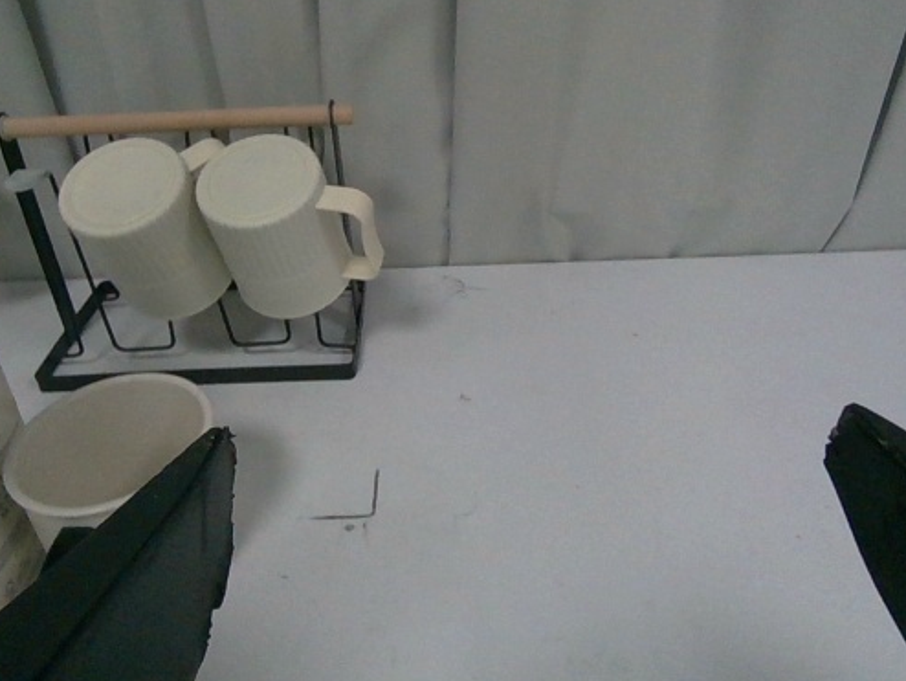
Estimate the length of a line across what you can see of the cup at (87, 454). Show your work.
Real size: about 9.4 cm
Endpoints: (20, 505), (186, 381)
Size in pixels = sqrt((186 - 20)^2 + (505 - 381)^2) = 207 px
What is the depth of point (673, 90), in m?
0.55
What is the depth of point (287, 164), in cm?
43.4
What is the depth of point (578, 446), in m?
0.46
